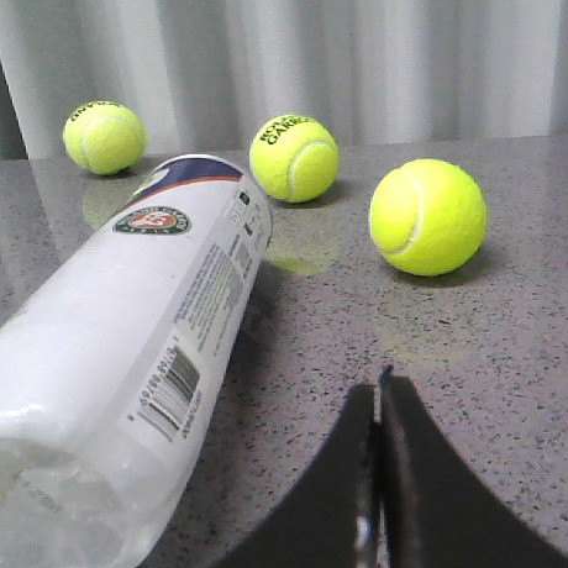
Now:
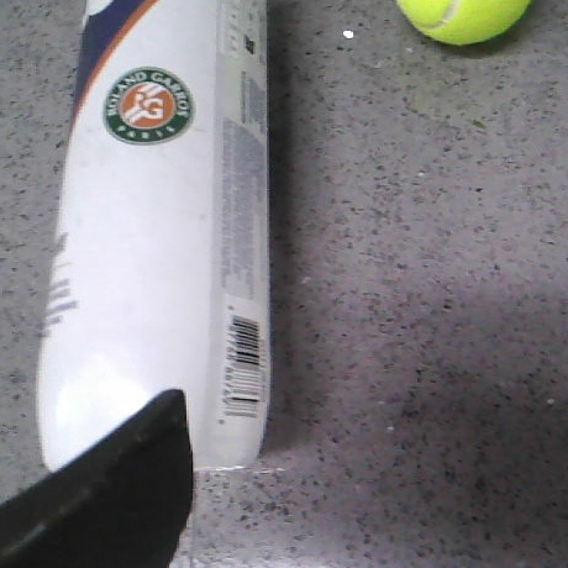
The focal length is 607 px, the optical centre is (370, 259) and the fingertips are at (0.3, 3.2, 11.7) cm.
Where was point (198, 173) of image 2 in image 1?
[179, 256]
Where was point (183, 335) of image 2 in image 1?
[122, 331]
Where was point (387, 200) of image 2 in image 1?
[355, 368]
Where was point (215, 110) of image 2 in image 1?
[208, 236]
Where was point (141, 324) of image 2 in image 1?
[83, 315]
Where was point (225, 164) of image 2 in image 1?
[205, 263]
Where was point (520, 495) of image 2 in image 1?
out of view
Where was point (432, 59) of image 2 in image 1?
[404, 289]
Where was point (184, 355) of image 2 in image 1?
[116, 346]
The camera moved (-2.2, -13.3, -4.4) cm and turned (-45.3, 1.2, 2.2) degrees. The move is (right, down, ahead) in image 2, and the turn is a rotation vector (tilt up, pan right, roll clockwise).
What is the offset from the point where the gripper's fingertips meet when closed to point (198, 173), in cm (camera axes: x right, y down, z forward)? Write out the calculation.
Match in image 1: (179, 256)
Lens distortion: small
Without the rotation = (179, 256) rotated by (45.3, -1.2, -2.2) degrees = (68, -350)
Shift in y = -350 - 173 = -523 px
Pixels from centre = -350 - 259 = -609 px
Depth = (focal length * move down - pixels from centre * move ahead) / shift = (607 * (-13.3) - (-609) * (-4.4)) / (-523) = (-8073.1 - 2679.6) / (-523) = -10752.7 / (-523) = 20.6 cm
Right of the camera = (x - centre x) * depth / focal length = (198 - 370) * 20.6 / 607 = -5.8 cm
Down from the camera = (y - centre y) * depth / focal length = (173 - 259) * 20.6 / 607 = -2.9 cm
From the fingertips = (right, down, depth) - fingertips = (-5.8, -2.9, 20.6) - (0.3, 3.2, 11.7) = (-6.1, -6.1, 8.9) cm
If I closed now, would that point be between the fingertips? no
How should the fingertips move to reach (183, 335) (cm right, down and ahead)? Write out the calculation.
Match in image 1: (122, 331)
Lens distortion: small
Without the rotation = (122, 331) rotated by (45.3, -1.2, -2.2) degrees = (31, -212)
Shift in y = -212 - 335 = -547 px
Pixels from centre = -212 - 259 = -471 px
Depth = (focal length * move down - pixels from centre * move ahead) / shift = (607 * (-13.3) - (-471) * (-4.4)) / (-547) = (-8073.1 - 2072.4) / (-547) = -10145.5 / (-547) = 18.5 cm
Right of the camera = (x - centre x) * depth / focal length = (183 - 370) * 18.5 / 607 = -5.7 cm
Down from the camera = (y - centre y) * depth / focal length = (335 - 259) * 18.5 / 607 = 2.3 cm
From the fingertips = (right, down, depth) - fingertips = (-5.7, 2.3, 18.5) - (0.3, 3.2, 11.7) = (-6.0, -0.9, 6.8) cm
If I closed now, would that point be between the fingertips? no
